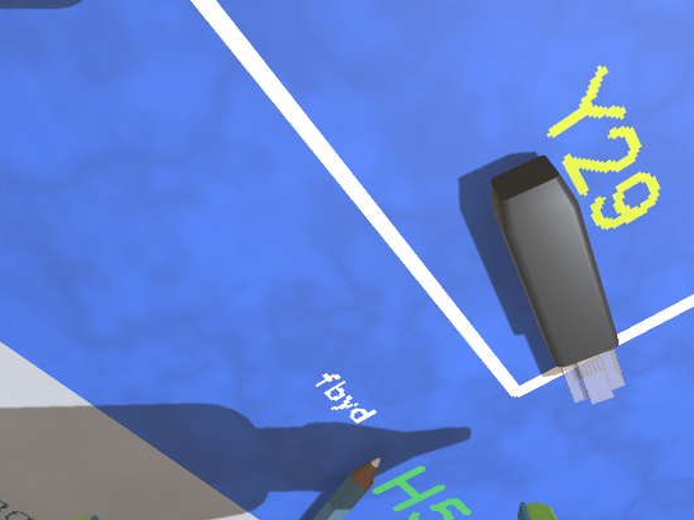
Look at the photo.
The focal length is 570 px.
Operator: How far left or right should I steer the arm to line up with the plug? A rough figure will do.
Robot: right by 5 centimetres
Operator: What is the projected distance from the fingertips to the point at (182, 206) along the approach direction? A rough figure will do.
Robot: 3 centimetres
Operator: left or right of the jaws: the point at (182, 206)
Robot: left
Operator: Tell me the distance between the camera and the plug. A rough figure will do.
Robot: 11 centimetres
